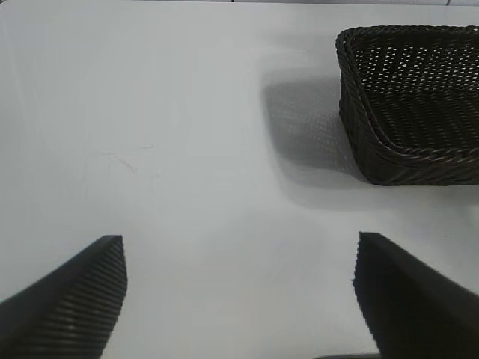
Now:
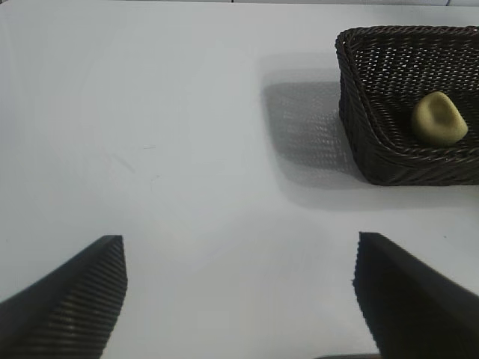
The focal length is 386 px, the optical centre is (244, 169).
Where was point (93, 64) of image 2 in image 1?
[92, 64]
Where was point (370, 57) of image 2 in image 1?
[370, 57]
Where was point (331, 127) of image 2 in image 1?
[331, 127]
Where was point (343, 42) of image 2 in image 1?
[344, 41]
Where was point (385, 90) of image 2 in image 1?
[385, 90]
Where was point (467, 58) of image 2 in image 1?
[467, 58]
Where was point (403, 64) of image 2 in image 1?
[403, 64]
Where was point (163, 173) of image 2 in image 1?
[163, 173]
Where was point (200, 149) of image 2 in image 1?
[200, 149]
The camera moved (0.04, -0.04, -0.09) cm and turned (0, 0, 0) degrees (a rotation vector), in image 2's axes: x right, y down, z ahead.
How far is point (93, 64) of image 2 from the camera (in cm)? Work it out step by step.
In image 1: (92, 64)
Lens distortion: small
Corrected for the turn = (92, 64) rotated by (0, 0, 0) degrees = (92, 64)
Parallax in x = 92 − 93 = -1 px, too small to triangulate
Depth by eye ≈ 53.8 cm
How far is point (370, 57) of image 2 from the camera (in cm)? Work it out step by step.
In image 1: (370, 57)
Lens distortion: small
Corrected for the turn = (370, 57) rotated by (0, 0, 0) degrees = (370, 57)
Parallax in x = 370 − 370 = 0 px, too small to triangulate
Depth by eye ≈ 47.9 cm
